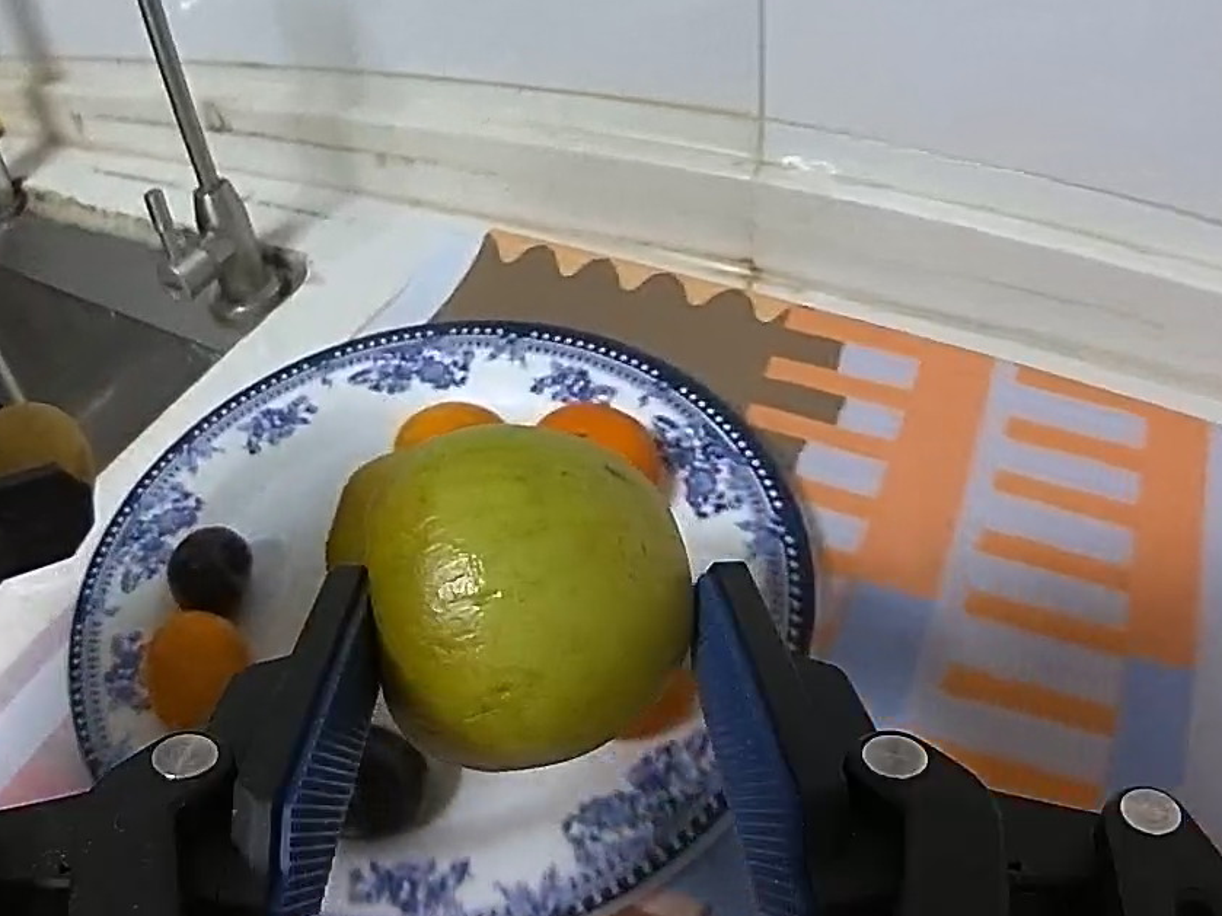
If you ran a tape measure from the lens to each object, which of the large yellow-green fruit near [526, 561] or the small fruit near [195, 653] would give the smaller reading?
The large yellow-green fruit
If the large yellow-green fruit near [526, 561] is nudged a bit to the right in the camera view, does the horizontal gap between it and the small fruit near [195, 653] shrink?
No
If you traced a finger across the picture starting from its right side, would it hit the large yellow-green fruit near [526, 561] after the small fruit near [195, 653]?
No
